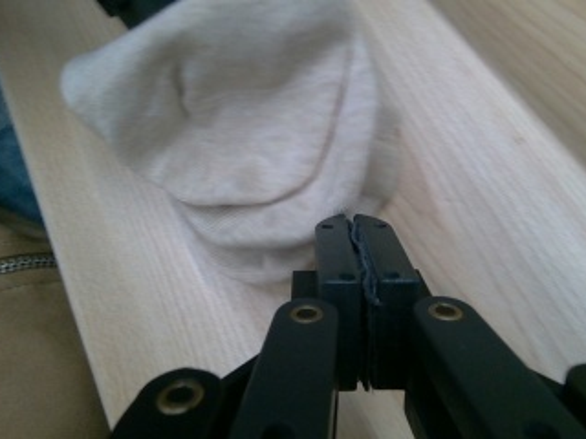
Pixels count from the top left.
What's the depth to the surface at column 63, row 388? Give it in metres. 0.156 m.
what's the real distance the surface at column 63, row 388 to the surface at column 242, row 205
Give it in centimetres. 11.3 cm.
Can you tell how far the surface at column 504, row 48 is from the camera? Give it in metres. 0.137 m.
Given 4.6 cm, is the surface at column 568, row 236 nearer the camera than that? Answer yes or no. No.
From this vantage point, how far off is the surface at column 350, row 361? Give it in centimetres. 6.8 cm.
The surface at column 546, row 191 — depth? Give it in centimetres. 12.0 cm.
